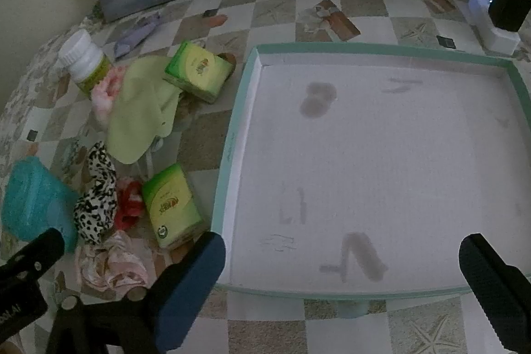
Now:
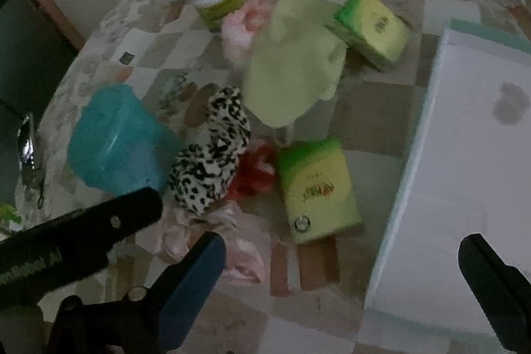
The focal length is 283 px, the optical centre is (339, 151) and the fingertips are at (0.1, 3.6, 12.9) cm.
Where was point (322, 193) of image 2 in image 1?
[171, 206]
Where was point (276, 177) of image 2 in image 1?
[143, 203]
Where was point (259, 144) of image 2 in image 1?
[129, 181]
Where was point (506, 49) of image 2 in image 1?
[310, 55]
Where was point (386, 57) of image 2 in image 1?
[210, 92]
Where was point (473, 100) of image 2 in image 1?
[282, 107]
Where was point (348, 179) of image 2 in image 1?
[188, 192]
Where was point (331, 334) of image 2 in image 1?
[209, 317]
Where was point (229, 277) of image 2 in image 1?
[124, 285]
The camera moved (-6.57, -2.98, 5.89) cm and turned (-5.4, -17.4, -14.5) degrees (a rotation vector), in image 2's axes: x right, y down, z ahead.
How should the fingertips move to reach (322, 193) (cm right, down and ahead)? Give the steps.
Match in image 1: (171, 206)
Lens distortion: too large to triangulate
Depth by eye ≈ 17.6 cm
Right of the camera = (x - centre x) × depth / focal length = (322 - 339) × 17.6 / 283 = -1.1 cm
Down from the camera = (y - centre y) × depth / focal length = (193 - 151) × 17.6 / 283 = 2.6 cm
Offset = (right, down, depth) - fingertips = (-1.1, 2.6, 17.6) - (0.1, 3.6, 12.9) = (-1.2, -1.0, 4.7) cm
If I closed now, would that point be between the fingertips? no
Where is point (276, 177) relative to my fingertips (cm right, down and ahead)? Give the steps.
Match in image 1: (143, 203)
Lens distortion: noticeable, but triangulation still works here
Without the rotation = (143, 203) rotated by (5.4, 17.4, 14.5) degrees = (248, 137)
Parallax in y = 137 - 177 = -40 px
Pixels from centre = 137 - 151 = -14 px
Depth = (focal length × move down - pixels from centre × move ahead) / parallax = (283 × (-2.98) - (-14) × 5.89) / (-40) = (-843.34 - (-82.46)) / (-40) = -760.88 / (-40) = 19.0 cm
Right of the camera = (x - centre x) × depth / focal length = (276 - 339) × 19.0 / 283 = -4.2 cm
Down from the camera = (y - centre y) × depth / focal length = (177 - 151) × 19.0 / 283 = 1.7 cm
Offset = (right, down, depth) - fingertips = (-4.2, 1.7, 19.0) - (0.1, 3.6, 12.9) = (-4.3, -1.9, 6.1) cm
If I closed now, would that point be between the fingertips? no
